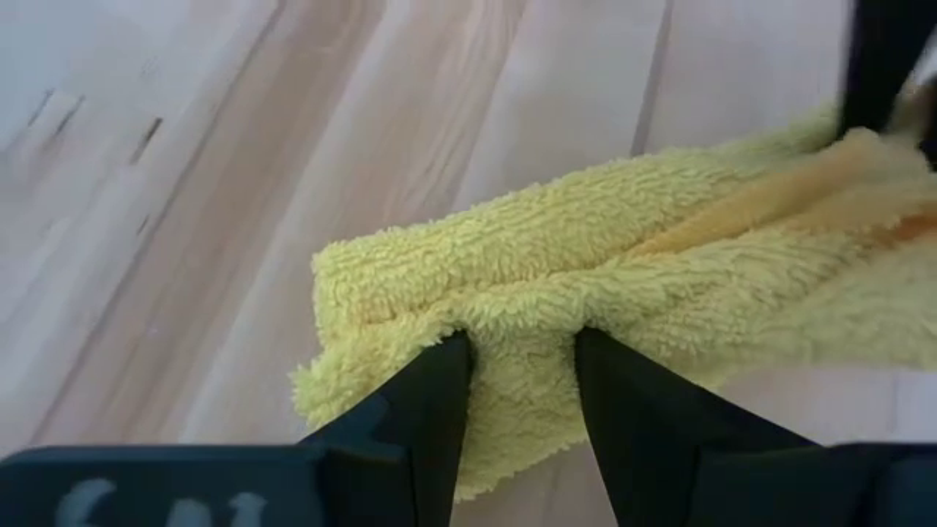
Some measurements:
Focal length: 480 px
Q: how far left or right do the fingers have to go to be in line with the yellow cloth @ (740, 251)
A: right: 5.0cm
